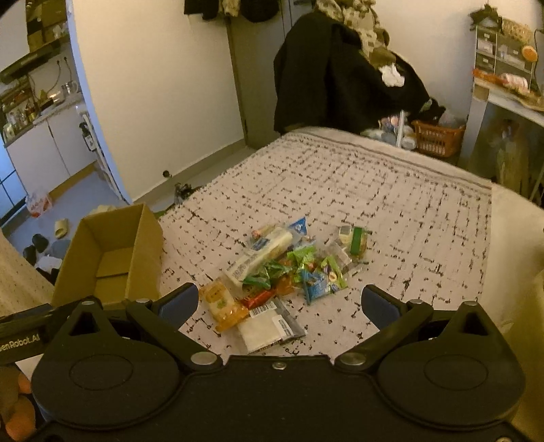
Compute the depth of the point at 456,188 in camera coordinates. Round it. Answer in a sentence.
Answer:
The distance between the lens and the point at 456,188 is 44 cm.
Compute the depth of the point at 408,288 in camera coordinates. Round it. Answer in a sentence.
Answer:
The distance between the lens and the point at 408,288 is 30 cm.
Compute the depth of the point at 153,105 in camera coordinates. Round it. Answer in a sentence.
Answer:
The distance between the lens and the point at 153,105 is 114 cm.
Compute the depth of the point at 258,132 in camera coordinates. Round it. Answer in a sentence.
Answer:
The distance between the lens and the point at 258,132 is 163 cm.
Compute the depth of the point at 195,74 in camera coordinates. Round it. Answer in a sentence.
Answer:
The distance between the lens and the point at 195,74 is 124 cm.
Compute the depth of the point at 406,271 in camera coordinates. Round it. Answer in a sentence.
Answer:
The distance between the lens and the point at 406,271 is 32 cm.
